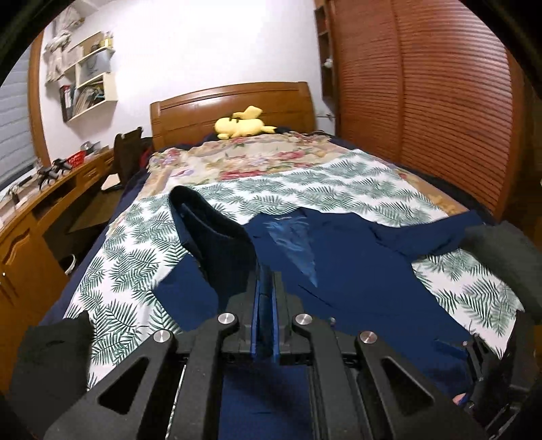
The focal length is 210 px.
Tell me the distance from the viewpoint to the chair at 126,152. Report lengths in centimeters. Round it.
Approx. 100 centimeters.
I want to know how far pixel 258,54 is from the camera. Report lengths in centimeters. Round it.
Approx. 141 centimeters.
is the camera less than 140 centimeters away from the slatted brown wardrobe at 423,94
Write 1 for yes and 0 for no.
1
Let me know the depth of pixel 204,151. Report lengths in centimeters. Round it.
Approx. 132 centimeters.
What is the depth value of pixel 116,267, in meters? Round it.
Approx. 0.47 meters.
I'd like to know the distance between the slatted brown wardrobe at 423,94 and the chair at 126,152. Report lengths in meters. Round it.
Approx. 1.66 meters.
